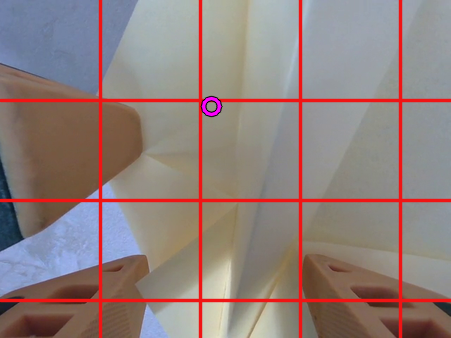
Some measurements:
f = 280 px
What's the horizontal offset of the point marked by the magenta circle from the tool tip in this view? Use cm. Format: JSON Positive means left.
{"left_cm": 0.6}
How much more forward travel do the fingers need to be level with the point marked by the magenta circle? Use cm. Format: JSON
{"value_cm": 4.1}
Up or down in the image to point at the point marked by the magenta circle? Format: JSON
{"value": "up"}
